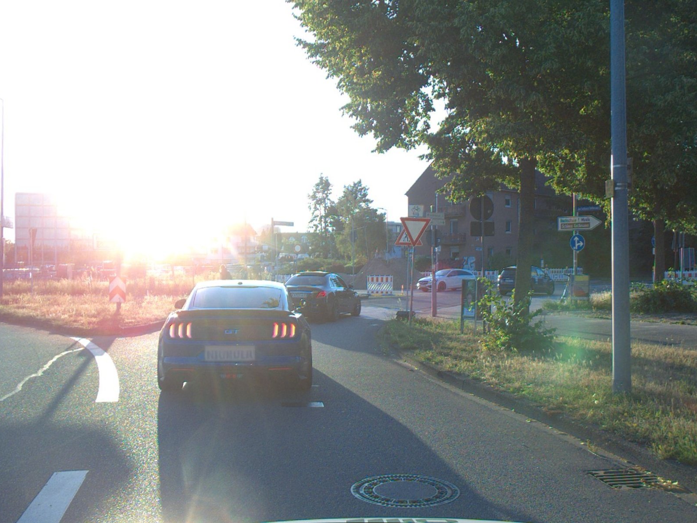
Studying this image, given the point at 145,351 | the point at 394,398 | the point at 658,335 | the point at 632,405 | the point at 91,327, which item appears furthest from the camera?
the point at 91,327

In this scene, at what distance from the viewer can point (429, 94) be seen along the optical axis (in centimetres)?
1524

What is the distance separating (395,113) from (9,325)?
1394 cm

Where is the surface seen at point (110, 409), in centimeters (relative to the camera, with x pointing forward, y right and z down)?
(785, -263, 156)

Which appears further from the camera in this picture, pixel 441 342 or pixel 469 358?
pixel 441 342

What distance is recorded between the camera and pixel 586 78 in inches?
380

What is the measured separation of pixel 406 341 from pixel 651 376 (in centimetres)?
562

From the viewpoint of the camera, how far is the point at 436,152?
52.6ft

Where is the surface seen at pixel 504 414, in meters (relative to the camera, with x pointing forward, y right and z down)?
(7.59, 1.69, 1.58)

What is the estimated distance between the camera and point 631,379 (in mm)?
7936

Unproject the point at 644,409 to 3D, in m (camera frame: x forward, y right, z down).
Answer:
(6.95, 2.95, 1.40)

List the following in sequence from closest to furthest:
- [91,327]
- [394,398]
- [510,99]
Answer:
[394,398] → [510,99] → [91,327]

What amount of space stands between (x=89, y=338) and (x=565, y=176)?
11497mm

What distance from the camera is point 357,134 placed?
14.8 meters

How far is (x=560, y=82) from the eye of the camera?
10.6 meters

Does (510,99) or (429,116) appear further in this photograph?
(429,116)

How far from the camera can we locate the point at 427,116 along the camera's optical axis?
1527 centimetres

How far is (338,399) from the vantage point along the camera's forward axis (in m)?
8.55

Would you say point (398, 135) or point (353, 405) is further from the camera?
point (398, 135)

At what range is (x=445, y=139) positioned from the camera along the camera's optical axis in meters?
16.3

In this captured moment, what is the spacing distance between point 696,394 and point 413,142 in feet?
29.4

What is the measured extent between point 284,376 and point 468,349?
5410 millimetres

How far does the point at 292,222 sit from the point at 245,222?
8.54ft
